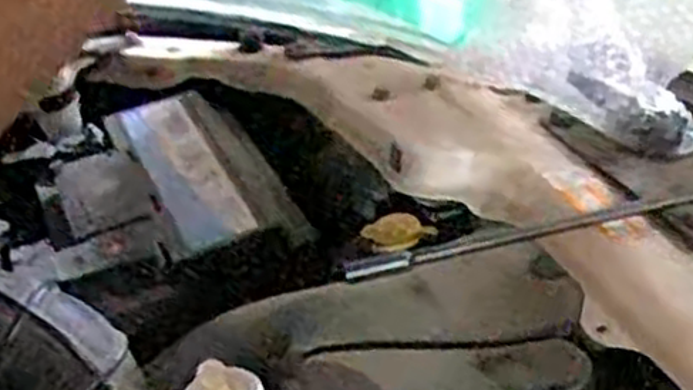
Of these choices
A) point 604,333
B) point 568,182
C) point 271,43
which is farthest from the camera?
point 271,43

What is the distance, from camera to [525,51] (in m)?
0.774

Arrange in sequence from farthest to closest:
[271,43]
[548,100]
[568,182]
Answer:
[271,43], [548,100], [568,182]

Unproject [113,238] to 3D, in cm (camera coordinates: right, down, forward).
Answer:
(-16.0, 3.2, 71.4)

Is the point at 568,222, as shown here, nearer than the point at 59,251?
Yes

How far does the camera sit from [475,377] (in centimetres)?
58.4

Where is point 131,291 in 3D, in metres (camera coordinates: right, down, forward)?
(-0.142, 0.066, 0.679)

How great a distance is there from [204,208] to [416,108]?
18.8 centimetres

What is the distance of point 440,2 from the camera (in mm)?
1924

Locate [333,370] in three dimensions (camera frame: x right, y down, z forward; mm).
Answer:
(-7, 106, 585)

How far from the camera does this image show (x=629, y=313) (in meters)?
0.574

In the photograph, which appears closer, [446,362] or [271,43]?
[446,362]

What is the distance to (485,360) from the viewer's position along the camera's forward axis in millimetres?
589

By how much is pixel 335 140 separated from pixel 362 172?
0.129 ft

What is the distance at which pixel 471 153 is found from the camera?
2.417 ft

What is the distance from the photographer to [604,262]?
1.976ft

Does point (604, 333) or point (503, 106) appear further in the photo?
point (503, 106)

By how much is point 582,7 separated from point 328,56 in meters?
0.250

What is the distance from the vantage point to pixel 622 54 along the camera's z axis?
698mm

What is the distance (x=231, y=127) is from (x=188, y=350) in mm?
248

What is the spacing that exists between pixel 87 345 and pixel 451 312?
21.3 centimetres

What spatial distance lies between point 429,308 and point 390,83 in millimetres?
280

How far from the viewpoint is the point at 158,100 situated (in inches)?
34.16
